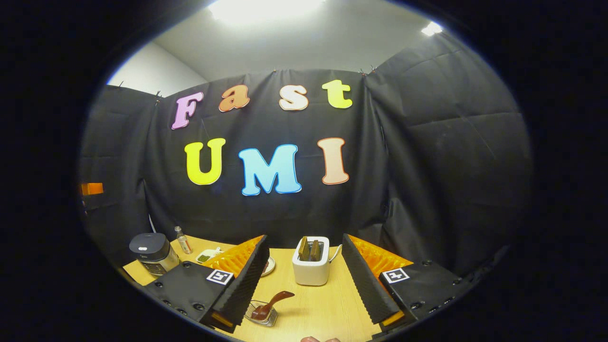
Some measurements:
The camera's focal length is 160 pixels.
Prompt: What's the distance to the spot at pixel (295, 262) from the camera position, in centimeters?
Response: about 44.0 centimeters

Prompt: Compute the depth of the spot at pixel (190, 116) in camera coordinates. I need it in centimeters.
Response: about 83.6 centimeters

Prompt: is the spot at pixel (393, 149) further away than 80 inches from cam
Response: no

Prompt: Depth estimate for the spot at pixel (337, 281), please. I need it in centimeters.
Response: about 45.0 centimeters

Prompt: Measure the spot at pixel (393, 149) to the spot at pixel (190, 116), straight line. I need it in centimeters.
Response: about 146.3 centimeters

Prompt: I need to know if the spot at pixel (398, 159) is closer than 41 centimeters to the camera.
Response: no

